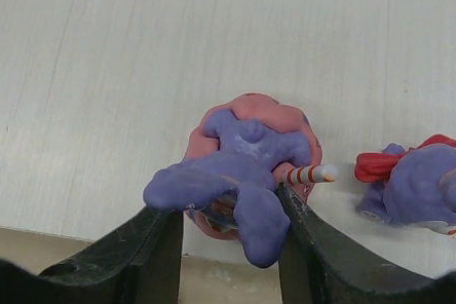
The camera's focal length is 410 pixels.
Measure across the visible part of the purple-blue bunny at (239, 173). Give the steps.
True size: about 4.2 cm
Opposite edges: (211, 224), (266, 126)
Size in pixels = sqrt((266 - 211)^2 + (224 - 126)^2) = 112 px
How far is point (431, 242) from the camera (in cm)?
17.4
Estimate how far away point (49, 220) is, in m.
0.19
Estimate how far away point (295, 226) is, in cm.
10.1
